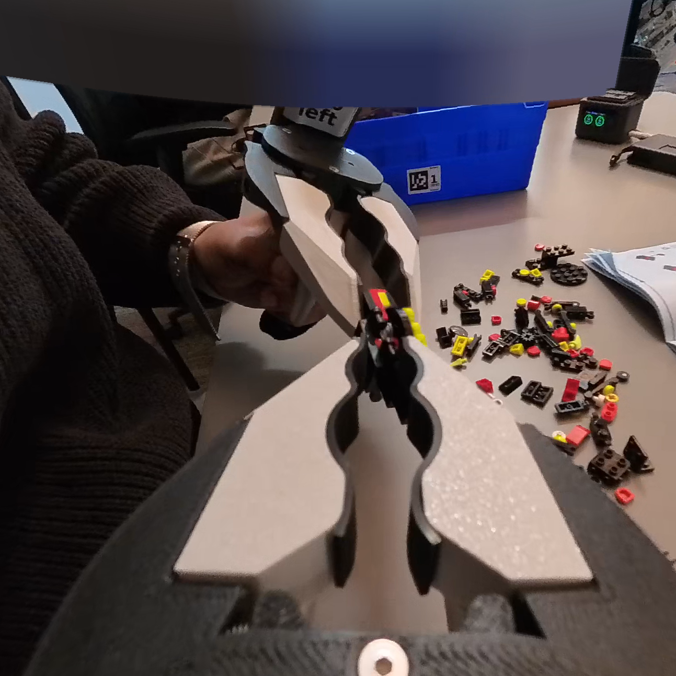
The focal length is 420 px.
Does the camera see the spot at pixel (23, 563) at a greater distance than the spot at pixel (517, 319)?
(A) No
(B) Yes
A
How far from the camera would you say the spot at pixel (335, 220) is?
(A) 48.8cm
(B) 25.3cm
B
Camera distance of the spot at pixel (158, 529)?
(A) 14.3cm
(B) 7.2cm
B
